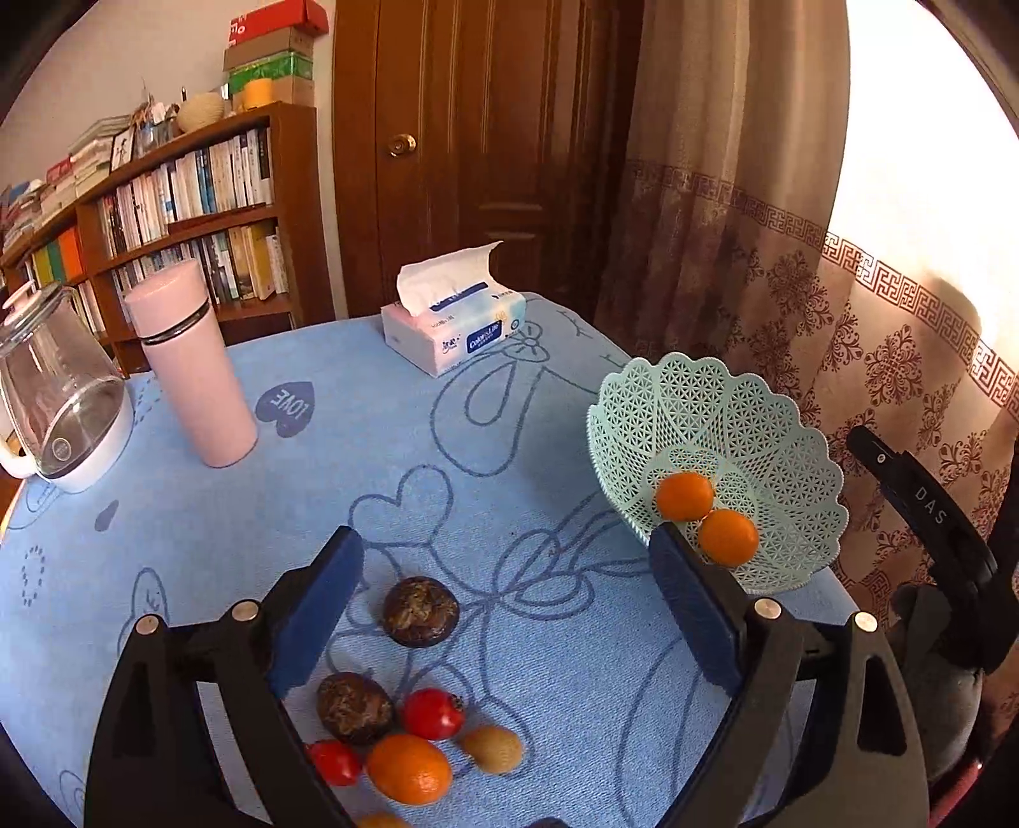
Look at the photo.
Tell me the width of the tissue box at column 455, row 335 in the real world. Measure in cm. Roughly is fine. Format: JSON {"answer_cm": 14}
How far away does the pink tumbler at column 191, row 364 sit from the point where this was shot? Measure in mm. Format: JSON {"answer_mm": 209}
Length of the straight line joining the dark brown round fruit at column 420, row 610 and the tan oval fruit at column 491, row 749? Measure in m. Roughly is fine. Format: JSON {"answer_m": 0.08}
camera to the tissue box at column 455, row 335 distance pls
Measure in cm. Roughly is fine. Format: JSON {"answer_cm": 36}
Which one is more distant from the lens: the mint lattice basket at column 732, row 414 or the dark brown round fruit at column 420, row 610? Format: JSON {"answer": "mint lattice basket"}
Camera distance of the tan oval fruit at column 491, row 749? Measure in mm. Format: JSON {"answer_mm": 132}
